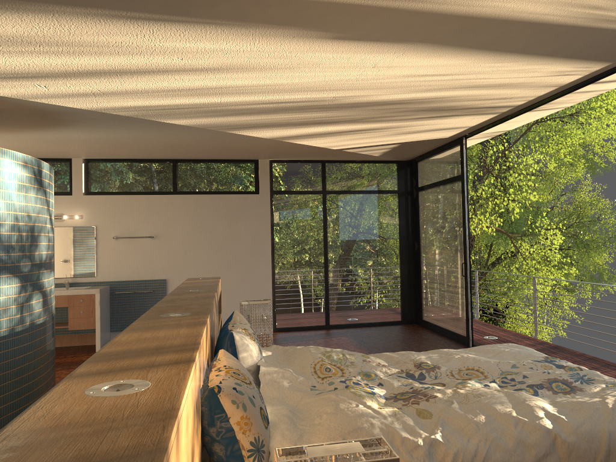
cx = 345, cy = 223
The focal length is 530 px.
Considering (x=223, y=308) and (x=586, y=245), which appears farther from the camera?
(x=586, y=245)

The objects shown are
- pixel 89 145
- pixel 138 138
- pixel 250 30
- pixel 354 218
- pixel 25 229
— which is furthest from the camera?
pixel 354 218

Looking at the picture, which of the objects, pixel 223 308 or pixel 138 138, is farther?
pixel 223 308

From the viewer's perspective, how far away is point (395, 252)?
8045 mm

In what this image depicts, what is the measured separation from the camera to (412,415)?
2.10m

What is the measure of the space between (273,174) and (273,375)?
5.44 meters

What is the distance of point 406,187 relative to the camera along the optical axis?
26.6 ft

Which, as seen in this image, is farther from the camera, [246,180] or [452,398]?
[246,180]

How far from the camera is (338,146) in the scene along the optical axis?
209 inches

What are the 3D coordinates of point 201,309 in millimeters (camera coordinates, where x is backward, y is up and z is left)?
(-2630, -428, 713)

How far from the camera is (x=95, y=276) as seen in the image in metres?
7.04

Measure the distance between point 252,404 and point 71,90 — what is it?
4.92ft

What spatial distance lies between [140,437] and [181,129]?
2845 mm

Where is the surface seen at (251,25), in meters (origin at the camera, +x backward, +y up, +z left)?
(-1.89, 0.70, 0.33)

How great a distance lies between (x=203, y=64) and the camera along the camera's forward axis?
7.21 feet

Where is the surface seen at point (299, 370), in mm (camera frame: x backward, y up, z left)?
(-2676, -744, 232)

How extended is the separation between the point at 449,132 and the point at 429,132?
1.24 ft

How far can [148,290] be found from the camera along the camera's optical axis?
7.17 metres

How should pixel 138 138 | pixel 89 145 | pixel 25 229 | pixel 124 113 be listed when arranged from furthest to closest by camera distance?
pixel 89 145 > pixel 138 138 > pixel 124 113 > pixel 25 229

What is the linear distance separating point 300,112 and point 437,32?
4.34 ft

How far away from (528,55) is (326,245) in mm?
5147

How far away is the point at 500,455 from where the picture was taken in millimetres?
1869

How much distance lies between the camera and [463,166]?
6.30 metres
